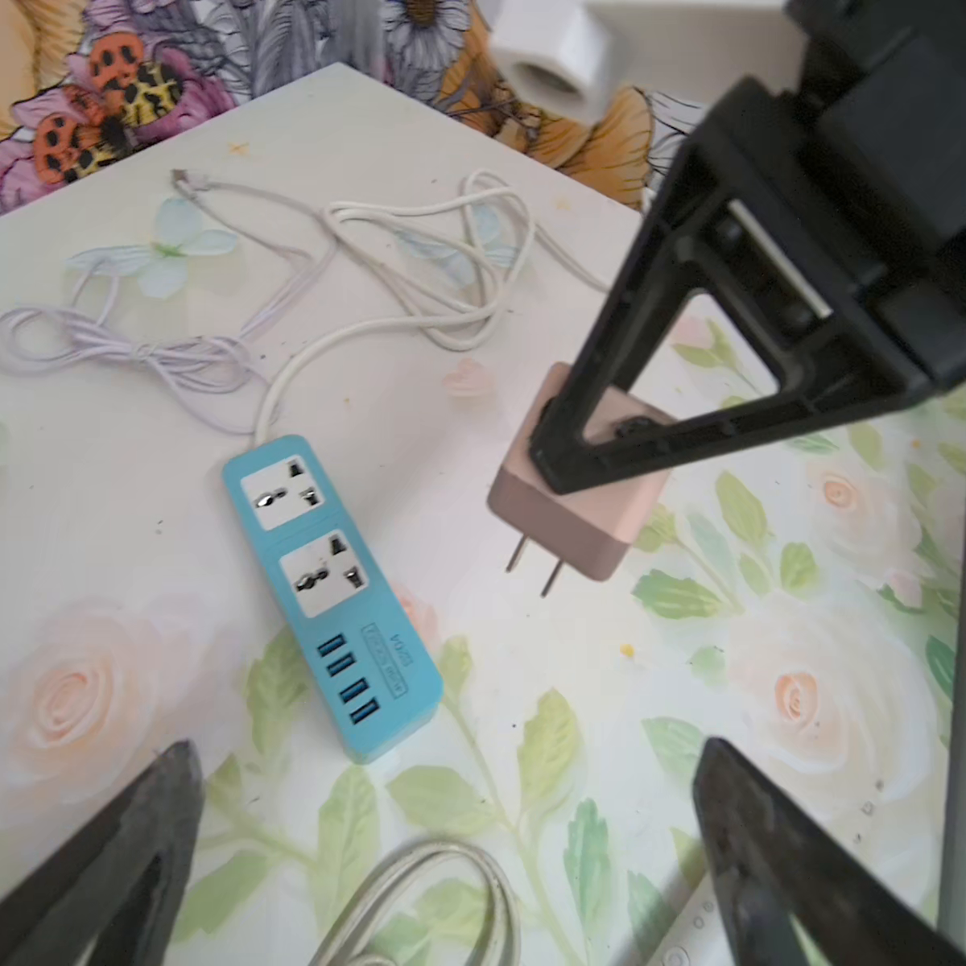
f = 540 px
how much further forward from the gripper tips to the pinkish-beige USB wall adapter near (587, 525)
Give it in centimetres.
=> 6.1 centimetres
how much further forward from the gripper tips to the blue power strip near (367, 658)
Give it in centimetres.
=> 12.4 centimetres
Estimate how far the blue power strip near (367, 658) sits to the left or right of the gripper tips. Give it in centimetres.
=> left by 4.1 centimetres
Relative to the gripper, how far over to the left or right is the pinkish-beige USB wall adapter near (587, 525)? Give it in centimetres.
=> right by 3.5 centimetres
